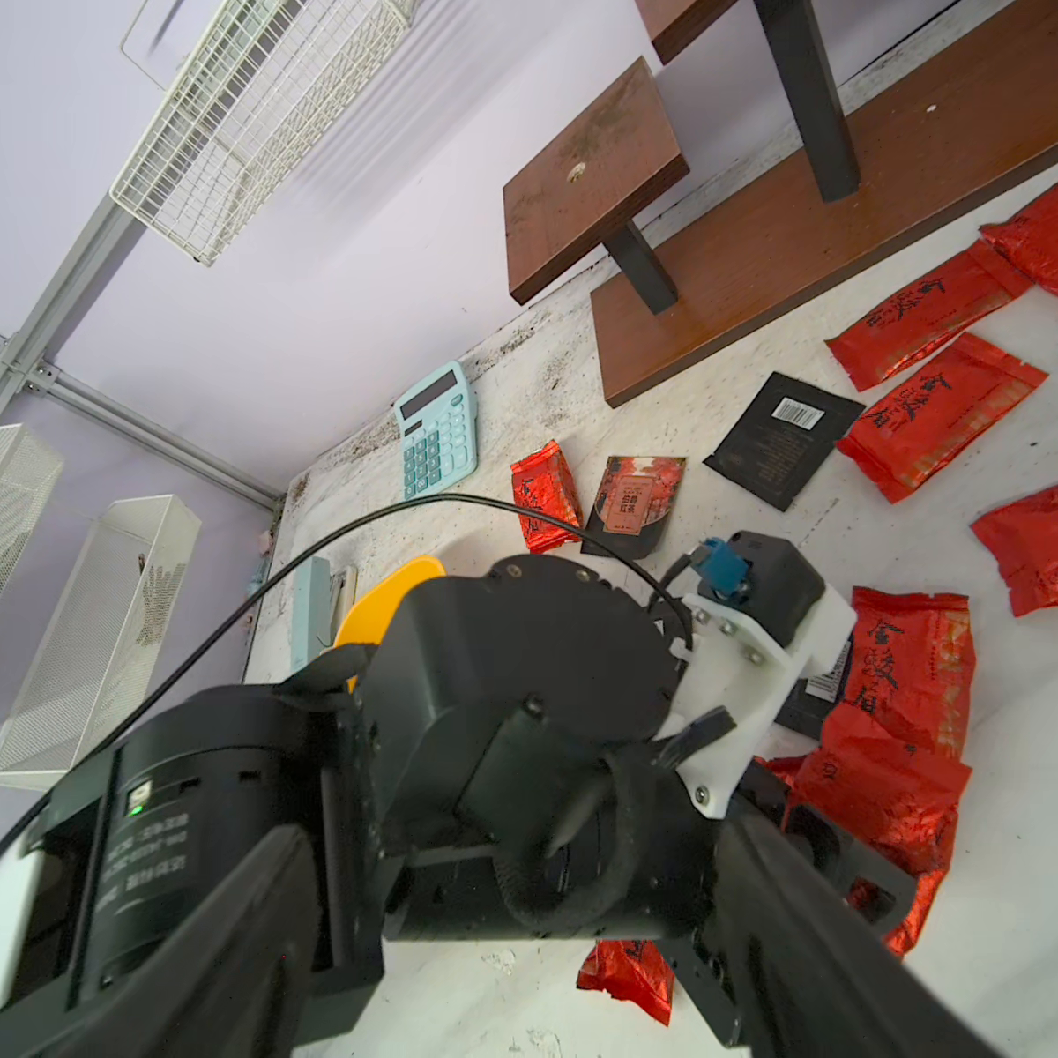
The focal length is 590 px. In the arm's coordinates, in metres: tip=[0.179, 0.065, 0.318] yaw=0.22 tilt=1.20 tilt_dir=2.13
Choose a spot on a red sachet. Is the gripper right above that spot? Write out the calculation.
Red sachet: at (972, 383)
Going straight down, the gripper lands at: (923, 932)
Error right in the image ~ 0.120 m
Error up in the image ~ 0.260 m
Image right, in the arm's axes = (cos(yaw), sin(yaw)) = (cos(0.22), sin(0.22)) = (0.976, 0.218)
Image up, in the arm's axes = (-sin(yaw), cos(yaw)) = (-0.218, 0.976)
Move = error right * image right + error up * image up = 0.120 * (0.976, 0.218) + 0.260 * (-0.218, 0.976) = (0.060, 0.280) m
New position = tip + move = (0.179, 0.065) + (0.060, 0.280) = (0.239, 0.345) m
Distance to move = sqrt(0.060**2 + 0.280**2) = 0.286 m
Lined up (within 0.02 m)? 0.286 >= 0.02, so no
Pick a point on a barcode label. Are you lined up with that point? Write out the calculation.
Barcode label: at (795, 413)
Going straight down, the gripper lands at: (923, 932)
Error right in the image ~ 0.022 m (measured in the arm's xy plane; from this camera angle, the point appears left of the landing spot)
Error up in the image ~ 0.301 m
Image right, in the arm's axes = (cos(yaw), sin(yaw)) = (cos(0.22), sin(0.22)) = (0.976, 0.218)
Image up, in the arm's axes = (-sin(yaw), cos(yaw)) = (-0.218, 0.976)
Move = error right * image right + error up * image up = 0.022 * (0.976, 0.218) + 0.301 * (-0.218, 0.976) = (-0.044, 0.299) m
New position = tip + move = (0.179, 0.065) + (-0.044, 0.299) = (0.135, 0.364) m
Distance to move = sqrt((-0.044)**2 + 0.299**2) = 0.302 m
Lined up (within 0.02 m)? 0.302 >= 0.02, so no
